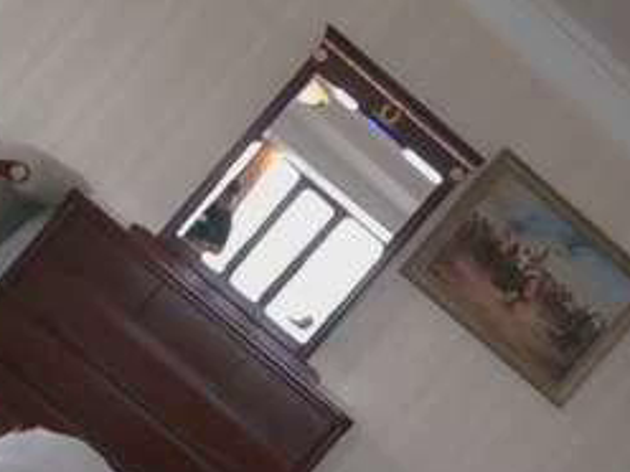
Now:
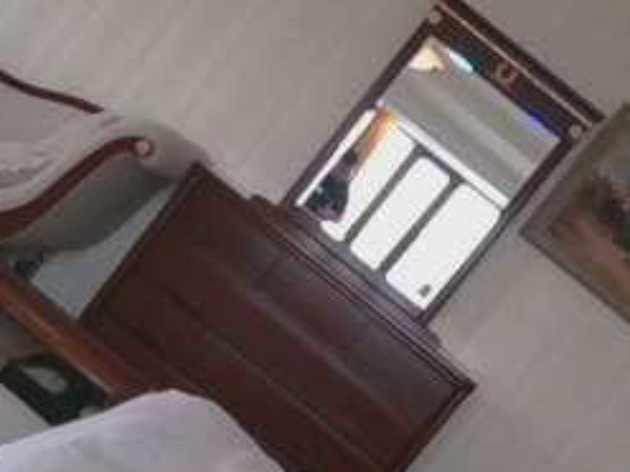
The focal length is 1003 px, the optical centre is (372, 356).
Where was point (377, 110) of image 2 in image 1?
[263, 141]
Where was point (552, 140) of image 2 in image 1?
[434, 180]
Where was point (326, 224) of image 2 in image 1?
[206, 255]
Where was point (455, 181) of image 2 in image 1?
[340, 214]
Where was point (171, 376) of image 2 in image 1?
[41, 411]
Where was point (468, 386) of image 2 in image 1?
[346, 423]
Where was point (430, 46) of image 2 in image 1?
[316, 82]
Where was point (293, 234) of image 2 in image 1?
[172, 265]
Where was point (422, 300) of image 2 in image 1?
[303, 334]
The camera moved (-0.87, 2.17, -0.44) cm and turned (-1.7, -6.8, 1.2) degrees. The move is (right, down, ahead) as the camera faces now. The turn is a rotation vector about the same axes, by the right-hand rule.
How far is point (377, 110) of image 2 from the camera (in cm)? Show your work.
In image 1: (263, 141)
Lens distortion: small
Without the rotation = (263, 141) rotated by (1.7, 6.8, -1.2) degrees = (377, 112)
Disparity in y = 112 − 110 = 2 px, too small to triangulate
Depth ≈ 364.1 cm
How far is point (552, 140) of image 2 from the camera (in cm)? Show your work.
In image 1: (434, 180)
Lens distortion: small
Without the rotation = (434, 180) rotated by (1.7, 6.8, -1.2) degrees = (552, 144)
Disparity in y = 144 − 140 = 4 px, too small to triangulate
Depth ≈ 362.4 cm
